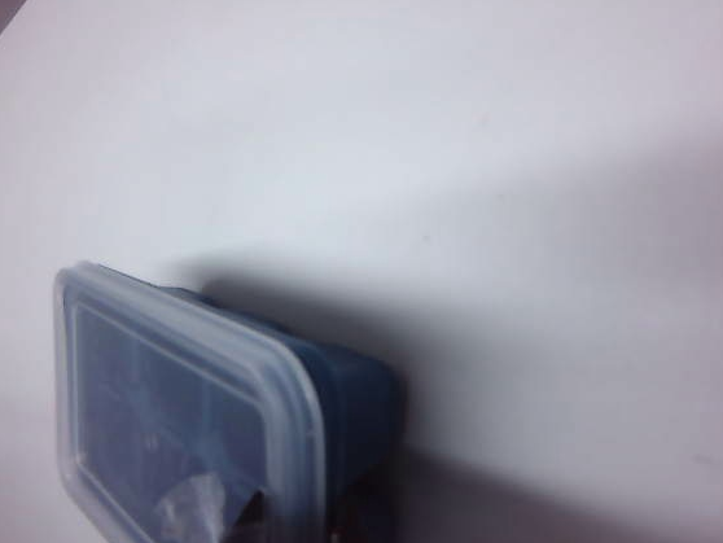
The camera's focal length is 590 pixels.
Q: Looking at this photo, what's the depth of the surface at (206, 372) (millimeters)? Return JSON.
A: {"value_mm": 109}
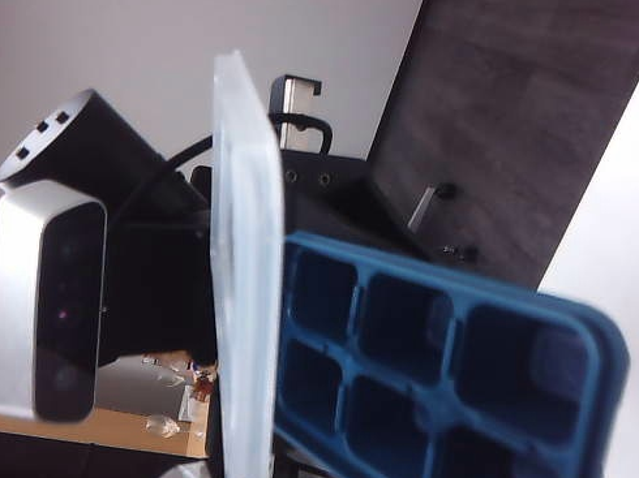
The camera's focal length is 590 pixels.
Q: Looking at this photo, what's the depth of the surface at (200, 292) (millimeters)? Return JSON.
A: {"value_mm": 238}
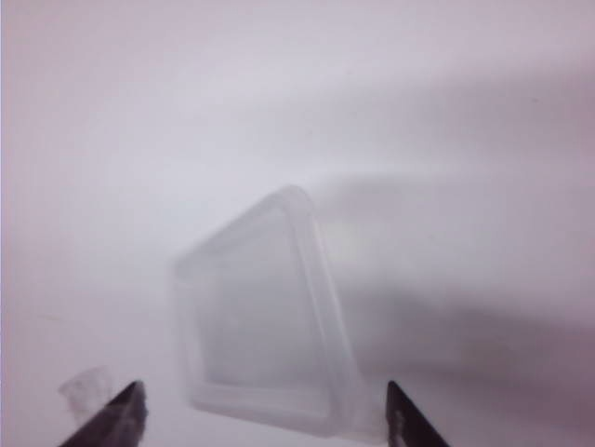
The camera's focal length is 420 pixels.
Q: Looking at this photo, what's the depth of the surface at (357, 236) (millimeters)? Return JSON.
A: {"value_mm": 165}
